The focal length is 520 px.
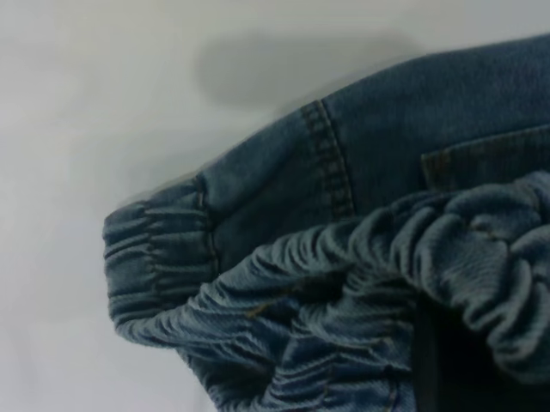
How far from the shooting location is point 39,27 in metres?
0.22

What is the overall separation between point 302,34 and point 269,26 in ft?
0.05

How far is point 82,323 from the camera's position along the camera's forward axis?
0.23 meters

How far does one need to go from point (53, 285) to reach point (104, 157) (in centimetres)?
6.0

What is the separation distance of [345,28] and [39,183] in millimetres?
144

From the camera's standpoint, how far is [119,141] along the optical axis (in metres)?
0.22

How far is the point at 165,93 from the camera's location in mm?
221

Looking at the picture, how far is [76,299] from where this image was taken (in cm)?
23.1

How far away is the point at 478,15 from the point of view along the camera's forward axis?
22.3 centimetres

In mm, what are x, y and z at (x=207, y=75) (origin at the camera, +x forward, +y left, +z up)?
(221, 31, 57)

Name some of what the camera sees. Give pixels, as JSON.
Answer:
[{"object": "ruched waistband", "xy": [360, 283]}]

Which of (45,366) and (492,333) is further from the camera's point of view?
(45,366)

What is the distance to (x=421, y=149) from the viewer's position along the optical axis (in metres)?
0.21

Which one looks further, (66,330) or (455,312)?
(66,330)

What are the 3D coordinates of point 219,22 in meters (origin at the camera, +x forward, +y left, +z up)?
(0.219, 0.025, 0.079)

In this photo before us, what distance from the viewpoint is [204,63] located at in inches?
8.69

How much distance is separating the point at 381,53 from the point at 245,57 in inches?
2.25
